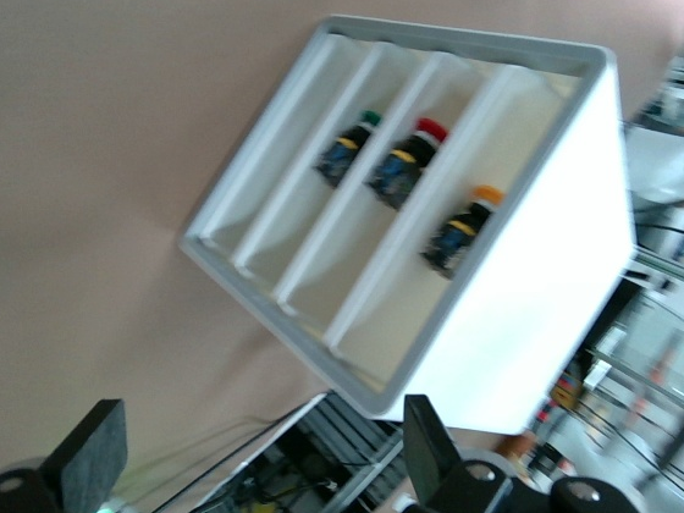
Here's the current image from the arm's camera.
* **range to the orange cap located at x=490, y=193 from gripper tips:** 28.5 centimeters
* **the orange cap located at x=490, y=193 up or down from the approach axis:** up
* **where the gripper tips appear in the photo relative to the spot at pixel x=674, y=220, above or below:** below
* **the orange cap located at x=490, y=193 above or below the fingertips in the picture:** above
